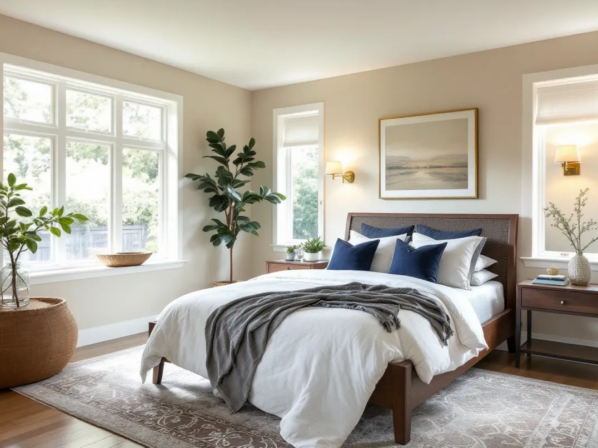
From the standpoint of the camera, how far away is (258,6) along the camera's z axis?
3.89 metres

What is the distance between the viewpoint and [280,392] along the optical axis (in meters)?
2.89

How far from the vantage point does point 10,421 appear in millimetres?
3012

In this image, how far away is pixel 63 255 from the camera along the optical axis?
15.2ft

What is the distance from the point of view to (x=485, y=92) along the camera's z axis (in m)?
4.95

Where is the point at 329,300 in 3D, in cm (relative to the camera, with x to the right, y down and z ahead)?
(19, 48, 332)

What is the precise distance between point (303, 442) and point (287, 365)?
0.42m

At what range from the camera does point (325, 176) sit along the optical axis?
5.97m

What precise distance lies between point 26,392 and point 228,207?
9.75ft

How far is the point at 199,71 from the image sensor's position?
5683mm

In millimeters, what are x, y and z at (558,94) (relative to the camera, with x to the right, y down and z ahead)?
(2240, -1122, 4654)

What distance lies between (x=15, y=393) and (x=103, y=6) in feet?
9.13

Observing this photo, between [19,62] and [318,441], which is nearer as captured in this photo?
[318,441]

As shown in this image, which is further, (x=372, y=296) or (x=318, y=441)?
(x=372, y=296)

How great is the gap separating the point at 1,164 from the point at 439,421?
364 cm

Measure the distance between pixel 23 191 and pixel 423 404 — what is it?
3.51 metres

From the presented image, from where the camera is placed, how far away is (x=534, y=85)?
4.72 m

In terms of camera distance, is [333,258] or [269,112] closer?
[333,258]

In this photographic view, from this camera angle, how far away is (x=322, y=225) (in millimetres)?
5989

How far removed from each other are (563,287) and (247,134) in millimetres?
3934

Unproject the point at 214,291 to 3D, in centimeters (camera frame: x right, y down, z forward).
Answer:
(-58, 47, 367)

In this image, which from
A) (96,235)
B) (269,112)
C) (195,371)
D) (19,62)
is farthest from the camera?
(269,112)

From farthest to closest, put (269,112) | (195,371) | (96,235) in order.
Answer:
1. (269,112)
2. (96,235)
3. (195,371)
